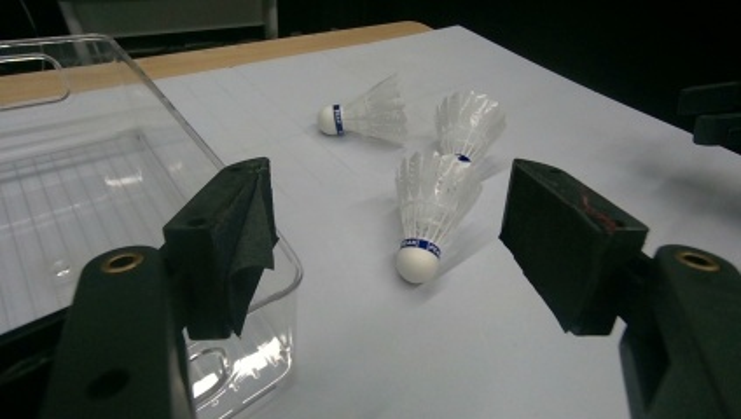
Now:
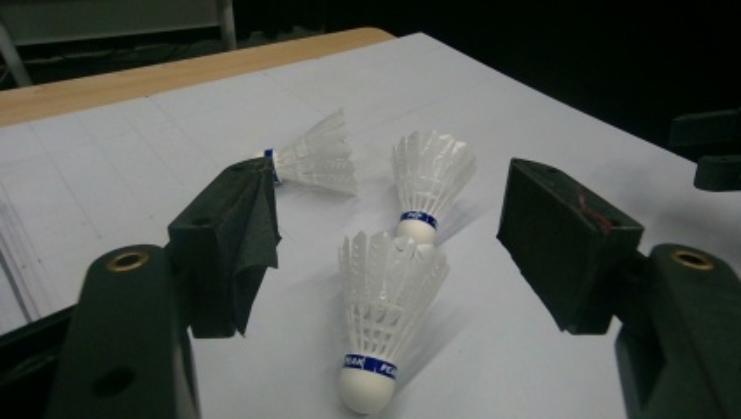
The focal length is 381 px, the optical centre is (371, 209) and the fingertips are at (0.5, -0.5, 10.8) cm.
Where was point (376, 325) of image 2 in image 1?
[426, 219]
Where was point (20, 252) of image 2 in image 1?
[146, 169]
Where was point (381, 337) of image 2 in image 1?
[430, 227]
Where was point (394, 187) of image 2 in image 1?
[436, 141]
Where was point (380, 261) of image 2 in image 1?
[431, 172]
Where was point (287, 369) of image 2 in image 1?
[356, 255]
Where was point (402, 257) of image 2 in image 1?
[449, 171]
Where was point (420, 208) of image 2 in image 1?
[458, 151]
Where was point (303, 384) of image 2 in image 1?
[368, 265]
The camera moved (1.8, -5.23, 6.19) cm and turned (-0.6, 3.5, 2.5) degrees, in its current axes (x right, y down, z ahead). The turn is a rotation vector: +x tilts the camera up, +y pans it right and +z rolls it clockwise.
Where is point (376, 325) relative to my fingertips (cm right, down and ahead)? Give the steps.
Same point in image 1: (426, 219)
Lens distortion: small
With the camera's turn undone = (426, 219) rotated by (0.6, -3.5, -2.5) degrees = (403, 213)
Parallax in y = 213 − 325 = -112 px
Pixels from centre = 213 − 209 = 4 px
Depth = (focal length × move down − pixels from centre × move ahead) / parallax = (381 × (-5.23) − 4 × 6.19) / (-112) = (-1992.63 − 24.76) / (-112) = -2017.39 / (-112) = 18.0 cm
Right of the camera = (x − centre x) × depth / focal length = (376 − 371) × 18.0 / 381 = 0.2 cm
Down from the camera = (y − centre y) × depth / focal length = (325 − 209) × 18.0 / 381 = 5.5 cm
From the fingertips = (right, down, depth) − fingertips = (0.2, 5.5, 18.0) − (0.5, -0.5, 10.8) = (-0.3, 6.0, 7.2) cm
Between the fingers? no
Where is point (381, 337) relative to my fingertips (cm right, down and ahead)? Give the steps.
Same point in image 1: (430, 227)
Lens distortion: small
With the camera's turn undone = (430, 227) rotated by (0.6, -3.5, -2.5) degrees = (407, 221)
Parallax in y = 221 − 337 = -116 px
Pixels from centre = 221 − 209 = 12 px
Depth = (focal length × move down − pixels from centre × move ahead) / parallax = (381 × (-5.23) − 12 × 6.19) / (-116) = (-1992.63 − 74.28) / (-116) = -2066.91 / (-116) = 17.8 cm
Right of the camera = (x − centre x) × depth / focal length = (381 − 371) × 17.8 / 381 = 0.5 cm
Down from the camera = (y − centre y) × depth / focal length = (337 − 209) × 17.8 / 381 = 6.0 cm
From the fingertips = (right, down, depth) − fingertips = (0.5, 6.0, 17.8) − (0.5, -0.5, 10.8) = (0.0, 6.5, 7.0) cm
Between the fingers? no
